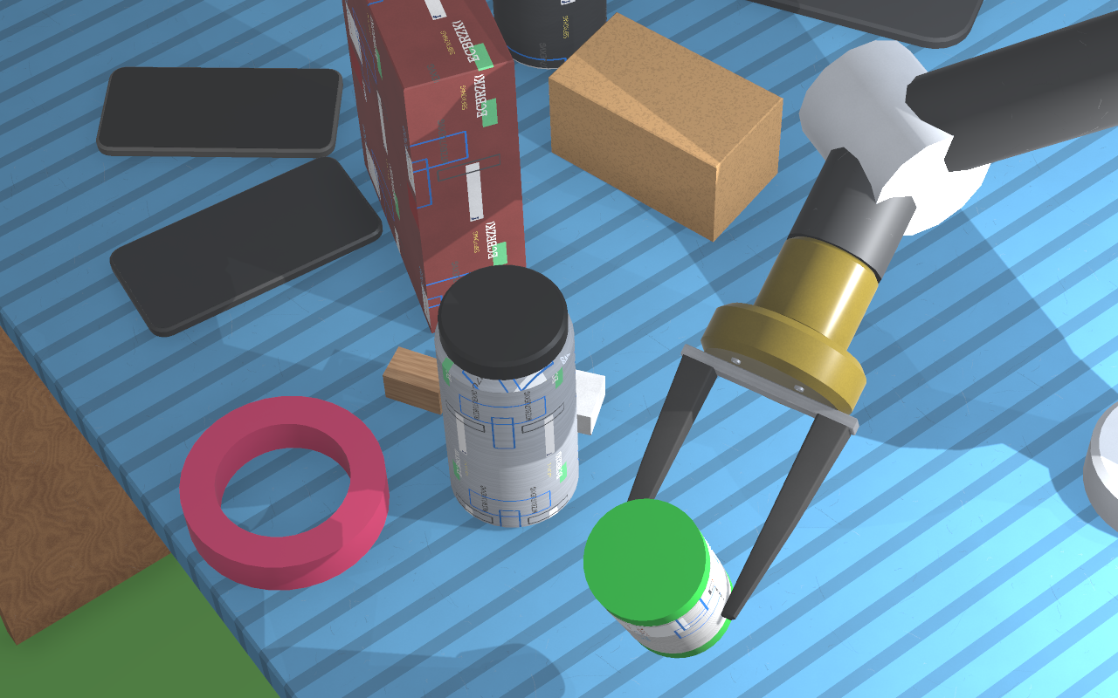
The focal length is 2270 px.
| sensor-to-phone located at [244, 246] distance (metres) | 1.4 |
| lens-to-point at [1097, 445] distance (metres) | 1.3 |
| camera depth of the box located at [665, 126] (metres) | 1.4 |
